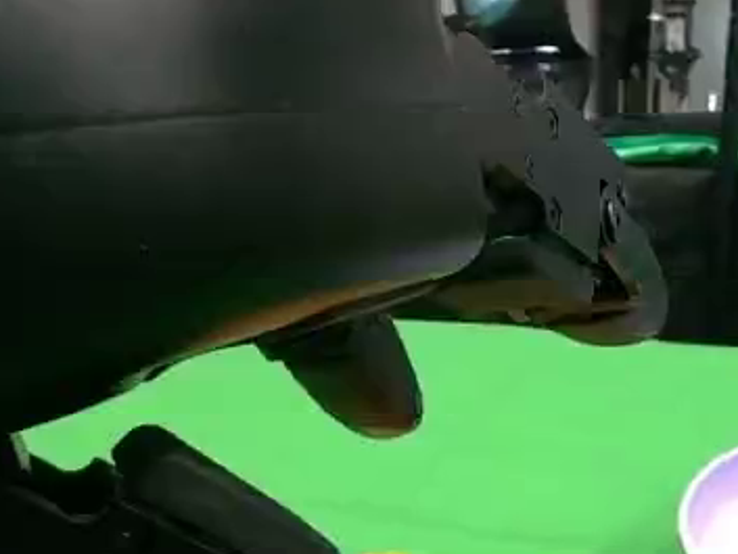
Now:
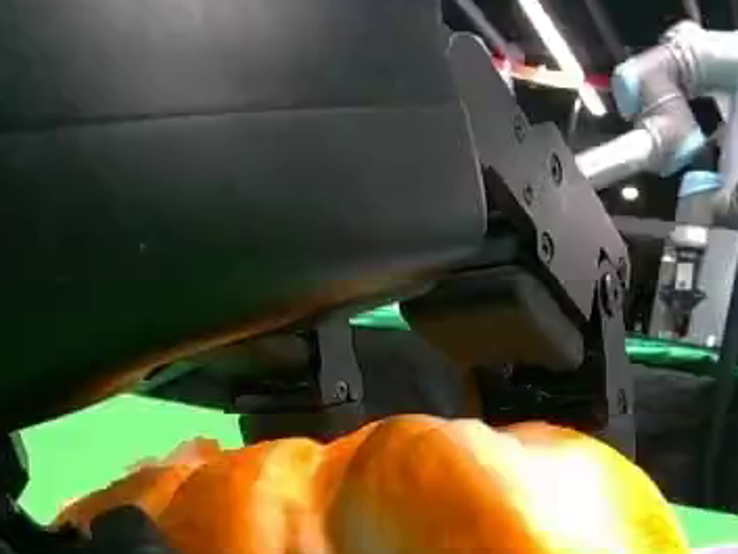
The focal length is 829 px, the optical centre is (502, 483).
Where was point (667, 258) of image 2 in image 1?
[656, 15]
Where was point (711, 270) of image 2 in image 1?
[704, 20]
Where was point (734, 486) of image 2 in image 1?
out of view
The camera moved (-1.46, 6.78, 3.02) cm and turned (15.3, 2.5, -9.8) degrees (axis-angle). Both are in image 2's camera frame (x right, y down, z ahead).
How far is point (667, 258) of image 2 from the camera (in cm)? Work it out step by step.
Match in image 1: (656, 15)
Lens distortion: too large to triangulate
Depth ~ 163.9 cm
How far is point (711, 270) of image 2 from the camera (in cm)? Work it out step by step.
Match in image 1: (704, 20)
Lens distortion: too large to triangulate
Depth ~ 161.4 cm
